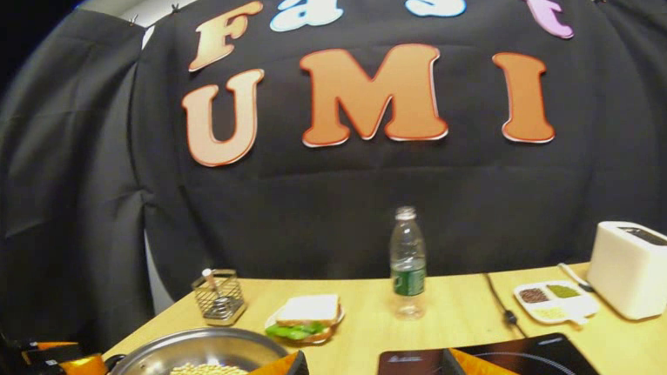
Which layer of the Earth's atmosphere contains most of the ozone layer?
Most of the ozone layer is contained in the stratosphere.
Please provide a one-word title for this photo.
Kitchen
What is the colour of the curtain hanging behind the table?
Black
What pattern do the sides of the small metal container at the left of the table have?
The sides of the container have an open wire lattice pattern.
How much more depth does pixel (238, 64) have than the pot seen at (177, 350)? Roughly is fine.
~42 centimeters
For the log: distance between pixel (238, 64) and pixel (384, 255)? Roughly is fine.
~78 centimeters
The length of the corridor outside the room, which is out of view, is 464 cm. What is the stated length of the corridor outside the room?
The stated length of the corridor is 464 cm.
